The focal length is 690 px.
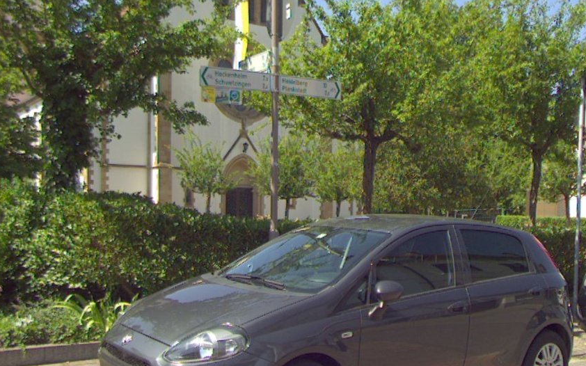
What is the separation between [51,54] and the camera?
7.47 meters

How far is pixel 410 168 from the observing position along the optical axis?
2055 centimetres

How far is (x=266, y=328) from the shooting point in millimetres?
4036

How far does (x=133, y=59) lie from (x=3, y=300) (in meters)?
2.92

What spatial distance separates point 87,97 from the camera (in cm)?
642

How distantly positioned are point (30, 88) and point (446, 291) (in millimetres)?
5049

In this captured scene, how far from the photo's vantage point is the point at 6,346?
19.7 feet

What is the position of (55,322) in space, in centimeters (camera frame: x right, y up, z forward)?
(-226, -128, 650)

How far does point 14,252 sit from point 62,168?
1.13 m

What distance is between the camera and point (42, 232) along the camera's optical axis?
721 centimetres

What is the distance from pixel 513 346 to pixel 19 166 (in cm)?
3805

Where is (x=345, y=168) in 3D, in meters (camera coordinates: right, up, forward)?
(1.77, 0.47, 23.02)

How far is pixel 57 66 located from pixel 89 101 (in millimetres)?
508

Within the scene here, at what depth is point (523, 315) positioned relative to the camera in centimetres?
542

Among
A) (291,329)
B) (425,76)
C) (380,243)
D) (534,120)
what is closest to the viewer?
(291,329)

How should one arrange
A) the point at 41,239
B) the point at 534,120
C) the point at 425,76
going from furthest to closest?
the point at 534,120
the point at 425,76
the point at 41,239

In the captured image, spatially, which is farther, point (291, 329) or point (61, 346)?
point (61, 346)

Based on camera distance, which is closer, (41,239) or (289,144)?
(41,239)

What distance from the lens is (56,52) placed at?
7558 mm

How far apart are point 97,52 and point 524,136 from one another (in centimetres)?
762

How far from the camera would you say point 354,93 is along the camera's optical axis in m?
9.41

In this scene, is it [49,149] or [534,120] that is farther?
[534,120]

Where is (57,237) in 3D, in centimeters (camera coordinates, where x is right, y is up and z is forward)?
(-243, -55, 709)
